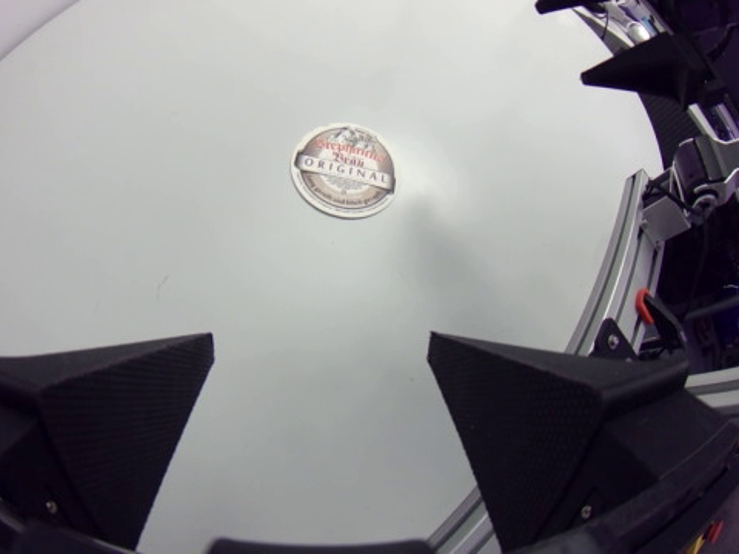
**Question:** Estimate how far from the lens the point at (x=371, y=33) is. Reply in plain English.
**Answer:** That's 36.6cm.

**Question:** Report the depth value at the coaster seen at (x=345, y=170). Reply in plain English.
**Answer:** Maybe 30.4cm.

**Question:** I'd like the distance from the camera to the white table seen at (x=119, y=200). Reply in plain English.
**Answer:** Maybe 24.8cm.

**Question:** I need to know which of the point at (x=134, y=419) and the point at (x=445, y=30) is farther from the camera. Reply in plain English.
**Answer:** The point at (x=445, y=30) is deeper.

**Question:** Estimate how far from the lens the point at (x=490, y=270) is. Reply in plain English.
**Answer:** Roughly 31.4cm from the viewpoint.

